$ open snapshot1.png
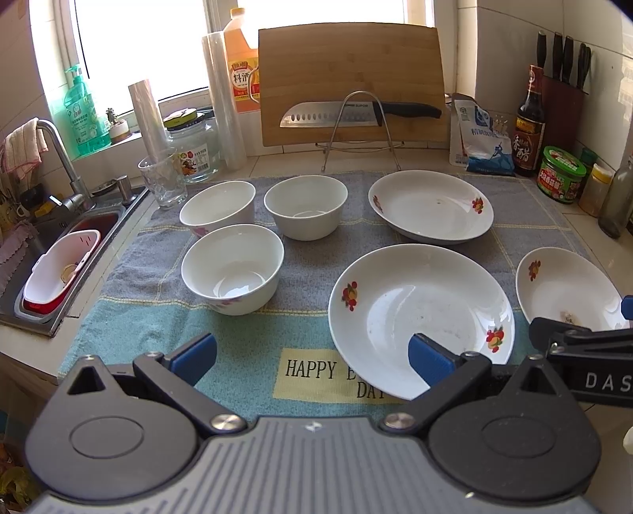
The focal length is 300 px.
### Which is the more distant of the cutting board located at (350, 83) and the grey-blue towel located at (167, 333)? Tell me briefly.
The cutting board is more distant.

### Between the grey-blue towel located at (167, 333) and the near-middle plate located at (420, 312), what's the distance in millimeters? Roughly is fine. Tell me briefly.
272 mm or so.

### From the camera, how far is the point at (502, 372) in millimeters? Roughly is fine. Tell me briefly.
Roughly 81 mm.

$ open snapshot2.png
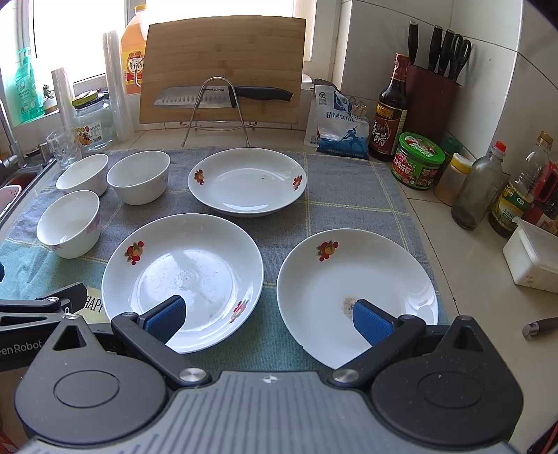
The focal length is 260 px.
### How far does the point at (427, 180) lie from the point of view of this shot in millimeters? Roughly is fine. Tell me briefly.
Roughly 424 mm from the viewpoint.

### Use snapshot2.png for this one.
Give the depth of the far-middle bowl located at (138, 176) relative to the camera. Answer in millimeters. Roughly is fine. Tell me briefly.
About 394 mm from the camera.

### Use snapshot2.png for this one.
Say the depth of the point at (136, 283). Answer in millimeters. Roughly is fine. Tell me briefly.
Depth: 266 mm.

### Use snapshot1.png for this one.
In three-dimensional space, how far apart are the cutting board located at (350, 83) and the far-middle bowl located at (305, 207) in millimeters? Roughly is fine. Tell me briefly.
Estimated: 264 mm.

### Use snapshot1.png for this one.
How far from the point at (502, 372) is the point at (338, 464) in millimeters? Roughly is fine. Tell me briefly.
It's about 68 mm.

